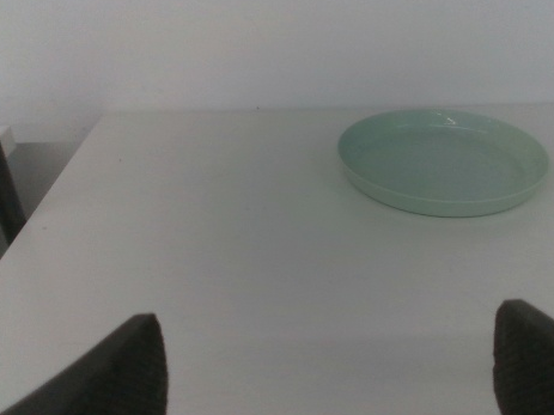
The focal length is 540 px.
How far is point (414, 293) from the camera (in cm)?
35.7
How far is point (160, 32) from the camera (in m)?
0.578
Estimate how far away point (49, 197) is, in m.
0.469
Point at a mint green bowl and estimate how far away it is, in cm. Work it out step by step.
Pixel: (443, 163)
Endpoints: (344, 163), (548, 163)
Size in pixels = 548 − 344 = 204 px
Actual size ≈ 18.0 cm
Distance = focal length × actual size / size in pixels = 540 × 18.0 / 204 = 47.6 cm
